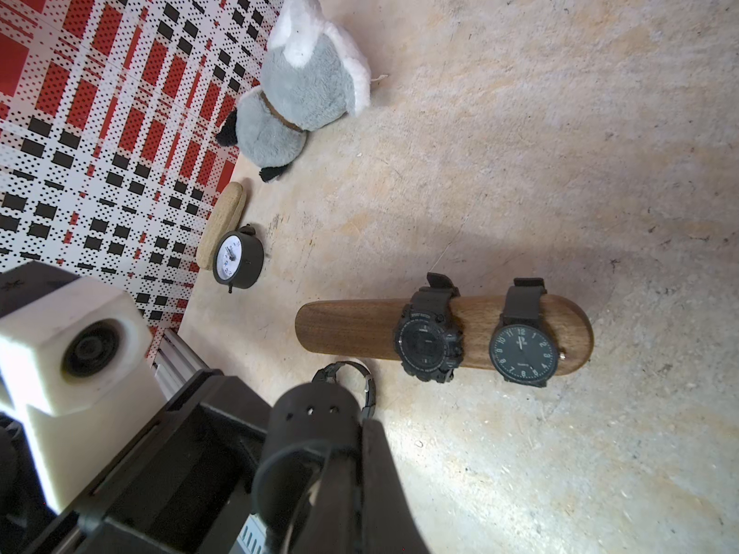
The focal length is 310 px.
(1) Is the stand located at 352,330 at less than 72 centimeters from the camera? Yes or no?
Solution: yes
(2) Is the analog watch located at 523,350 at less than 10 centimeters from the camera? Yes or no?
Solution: no
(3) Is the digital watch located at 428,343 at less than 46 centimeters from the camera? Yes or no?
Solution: yes
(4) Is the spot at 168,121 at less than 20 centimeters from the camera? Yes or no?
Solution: no
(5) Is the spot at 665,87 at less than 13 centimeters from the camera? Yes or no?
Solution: no
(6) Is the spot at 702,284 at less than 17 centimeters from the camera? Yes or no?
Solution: no
